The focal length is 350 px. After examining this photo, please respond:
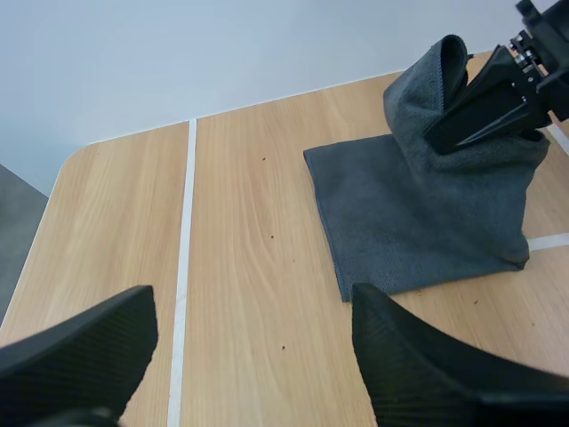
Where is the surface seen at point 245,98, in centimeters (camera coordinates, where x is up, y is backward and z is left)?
(16.8, -51.4, 6.7)

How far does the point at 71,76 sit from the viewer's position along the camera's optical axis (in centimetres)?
45.4

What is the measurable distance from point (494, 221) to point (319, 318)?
17.5cm

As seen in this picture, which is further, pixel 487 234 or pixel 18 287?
pixel 18 287

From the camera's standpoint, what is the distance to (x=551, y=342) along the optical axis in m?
0.279

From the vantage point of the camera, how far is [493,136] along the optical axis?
0.795 feet

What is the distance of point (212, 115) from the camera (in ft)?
1.733

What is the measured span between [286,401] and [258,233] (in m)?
0.173

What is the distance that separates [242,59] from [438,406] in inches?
18.75

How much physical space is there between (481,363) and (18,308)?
1.629ft

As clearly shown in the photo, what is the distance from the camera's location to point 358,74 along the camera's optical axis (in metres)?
0.502

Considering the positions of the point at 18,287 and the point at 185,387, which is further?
the point at 18,287

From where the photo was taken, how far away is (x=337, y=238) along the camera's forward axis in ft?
1.165

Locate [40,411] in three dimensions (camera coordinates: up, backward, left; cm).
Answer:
(-3.9, -6.7, 4.9)

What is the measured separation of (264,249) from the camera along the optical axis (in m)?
0.381

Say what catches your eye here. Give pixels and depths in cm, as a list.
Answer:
- table (76, 164): 52.8 cm
- towel (418, 214): 35.3 cm

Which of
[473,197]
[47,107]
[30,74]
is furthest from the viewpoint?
[47,107]

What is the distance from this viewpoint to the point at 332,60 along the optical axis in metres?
0.478
